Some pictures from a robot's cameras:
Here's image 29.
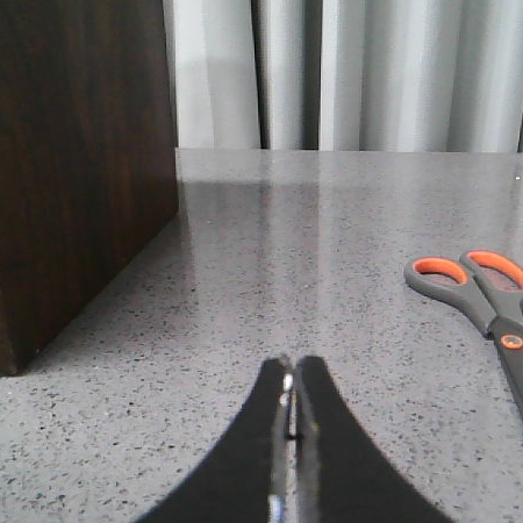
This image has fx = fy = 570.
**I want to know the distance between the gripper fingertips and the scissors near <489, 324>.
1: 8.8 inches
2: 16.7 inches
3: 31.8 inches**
1

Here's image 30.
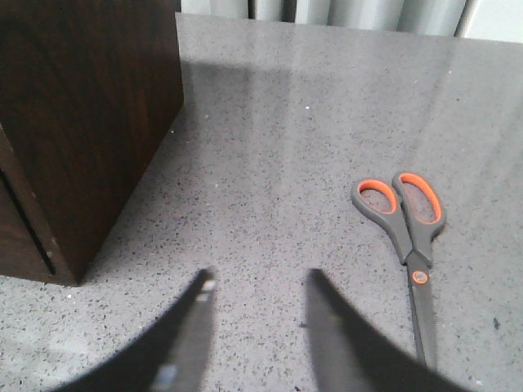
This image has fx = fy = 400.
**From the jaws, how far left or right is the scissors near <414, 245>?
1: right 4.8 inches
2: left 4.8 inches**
1

